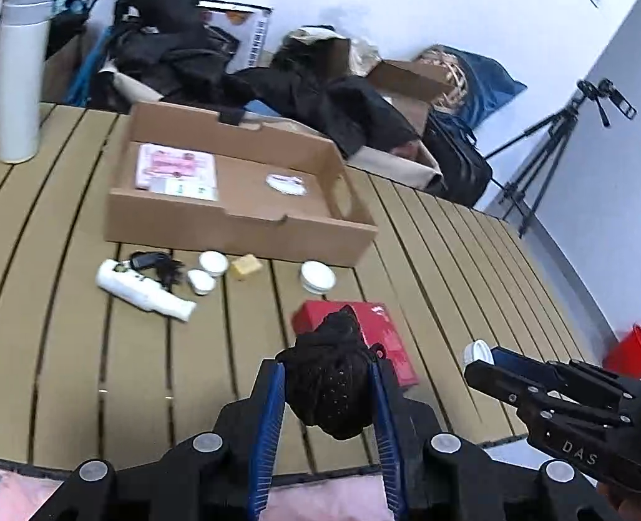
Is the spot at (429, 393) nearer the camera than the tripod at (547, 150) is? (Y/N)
Y
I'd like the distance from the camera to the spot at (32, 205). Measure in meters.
0.343
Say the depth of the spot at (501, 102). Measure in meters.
1.094
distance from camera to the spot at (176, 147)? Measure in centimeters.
51.7
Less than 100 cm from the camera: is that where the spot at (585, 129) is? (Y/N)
N
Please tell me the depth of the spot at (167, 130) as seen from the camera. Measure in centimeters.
49.3
